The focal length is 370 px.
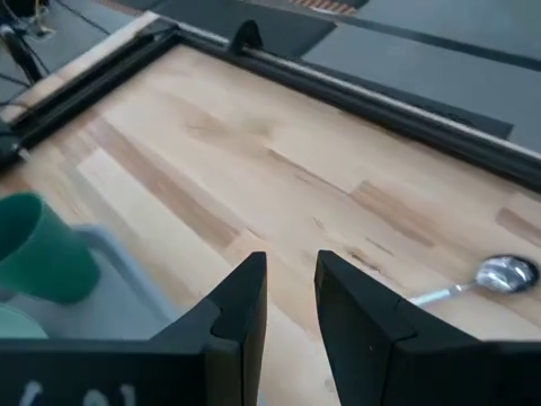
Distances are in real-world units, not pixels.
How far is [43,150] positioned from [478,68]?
1928 mm

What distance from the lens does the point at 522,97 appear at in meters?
1.599

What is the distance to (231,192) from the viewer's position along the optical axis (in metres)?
0.415

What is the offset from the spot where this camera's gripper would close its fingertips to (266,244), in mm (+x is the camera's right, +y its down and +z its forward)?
(-11, 22, 253)

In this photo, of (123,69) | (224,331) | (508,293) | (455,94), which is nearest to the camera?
(224,331)

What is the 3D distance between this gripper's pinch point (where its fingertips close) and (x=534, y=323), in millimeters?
259

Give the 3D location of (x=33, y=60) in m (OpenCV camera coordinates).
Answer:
(-0.877, -0.527, 1.304)

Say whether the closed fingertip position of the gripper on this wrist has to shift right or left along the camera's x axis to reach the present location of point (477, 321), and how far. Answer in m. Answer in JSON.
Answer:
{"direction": "right", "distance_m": 0.151}

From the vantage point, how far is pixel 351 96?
1.461 ft

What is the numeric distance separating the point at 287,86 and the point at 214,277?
0.960ft

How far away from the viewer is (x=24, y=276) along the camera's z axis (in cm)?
30.2

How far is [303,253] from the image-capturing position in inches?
13.69

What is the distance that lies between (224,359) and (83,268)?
357 mm

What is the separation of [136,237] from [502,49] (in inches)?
84.61

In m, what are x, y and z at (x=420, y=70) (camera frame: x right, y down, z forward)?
(0.771, -0.680, 1.900)

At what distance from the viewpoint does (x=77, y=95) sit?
23.86 inches

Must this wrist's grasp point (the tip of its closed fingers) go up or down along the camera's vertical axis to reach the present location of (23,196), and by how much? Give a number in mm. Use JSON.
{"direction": "up", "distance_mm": 25}

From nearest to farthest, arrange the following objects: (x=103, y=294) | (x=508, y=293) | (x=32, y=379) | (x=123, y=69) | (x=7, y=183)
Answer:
(x=32, y=379), (x=508, y=293), (x=103, y=294), (x=7, y=183), (x=123, y=69)

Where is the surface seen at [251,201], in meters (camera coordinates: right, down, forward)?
(-0.021, -0.002, 0.400)

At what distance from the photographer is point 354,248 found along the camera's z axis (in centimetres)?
33.9

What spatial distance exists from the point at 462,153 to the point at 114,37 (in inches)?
27.65

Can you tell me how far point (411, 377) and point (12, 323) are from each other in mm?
397

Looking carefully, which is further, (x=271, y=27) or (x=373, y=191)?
(x=271, y=27)

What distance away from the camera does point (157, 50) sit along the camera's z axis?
0.651m

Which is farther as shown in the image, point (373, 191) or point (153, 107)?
point (153, 107)

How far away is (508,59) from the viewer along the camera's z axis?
1.798 m

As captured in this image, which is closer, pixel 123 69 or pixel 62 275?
pixel 62 275
